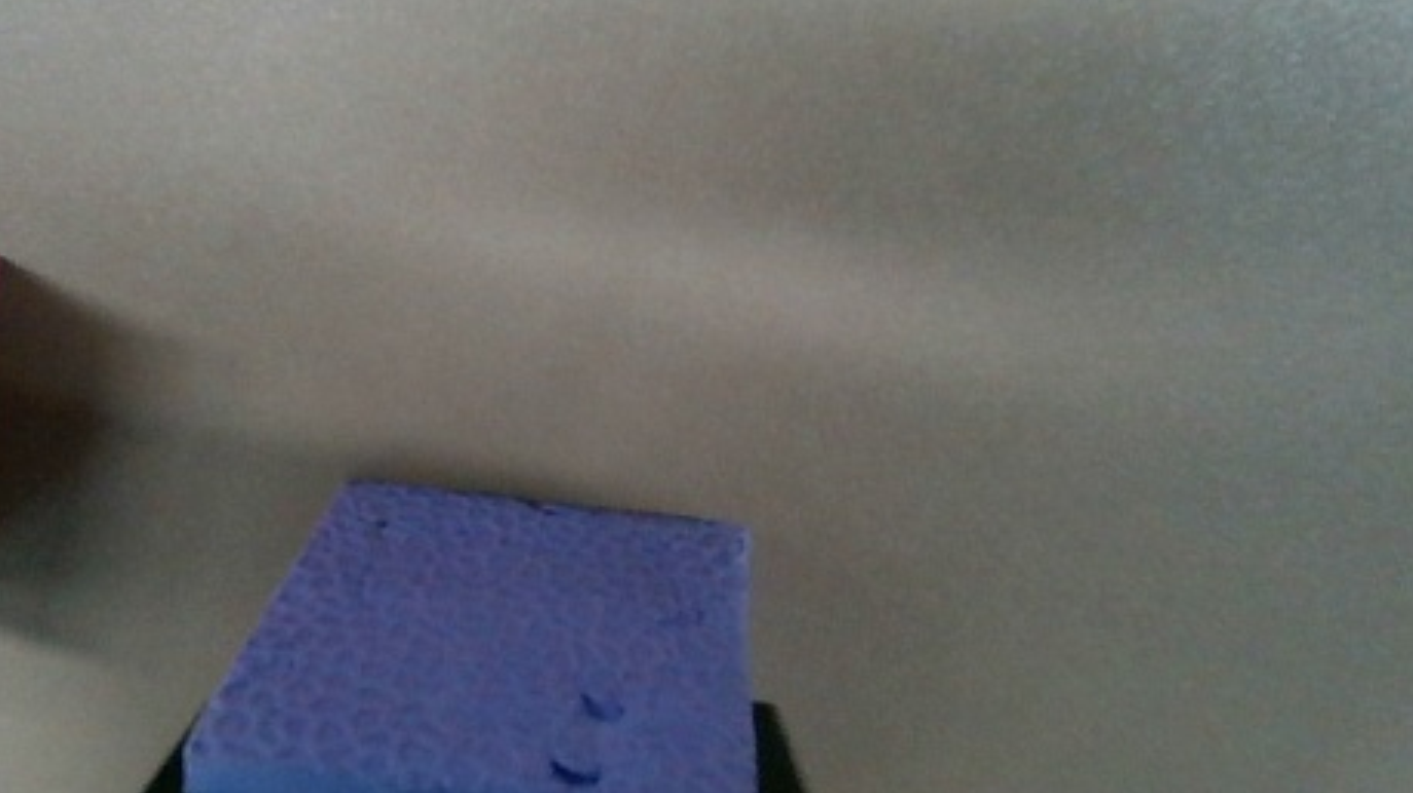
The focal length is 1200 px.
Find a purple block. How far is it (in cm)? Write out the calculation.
Position in the image: (470, 763)
Opposite edges: (201, 722), (755, 761)
Size in the image = sqrt((755 - 201)**2 + (761 - 722)**2) = 555 px
Actual size ~ 5.6 cm
Depth = focal length * actual size / size in the image = 1200 * 5.6 / 555 = 12.1 cm
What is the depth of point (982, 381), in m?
0.159
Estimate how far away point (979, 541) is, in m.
0.168
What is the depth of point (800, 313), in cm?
15.9
